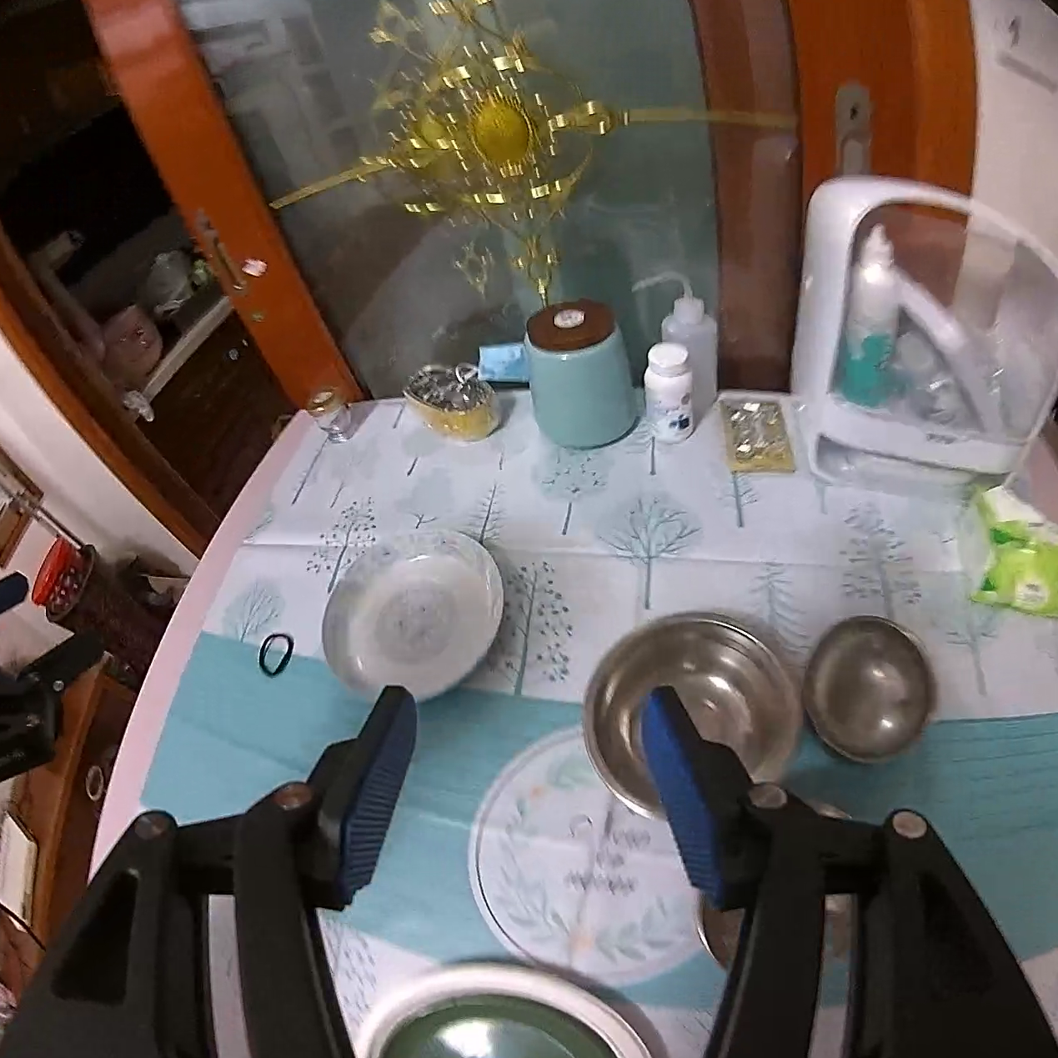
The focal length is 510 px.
Operator: Measured side to side, is the yellow basket seen at (453, 403) larger than 200 millimetres?
Robot: no
Operator: i need the depth for the small steel bowl seen at (870, 686)
Robot: 305 millimetres
Operator: How much distance separates the camera from the flat floral plate seen at (415, 614)?
Robot: 461 millimetres
Operator: Checking: how far is the white appliance seen at (935, 340) from the teal jar seen at (583, 382)?
Robot: 329 millimetres
Operator: Depth of the yellow basket seen at (453, 403) from the viewer?
Robot: 566 millimetres
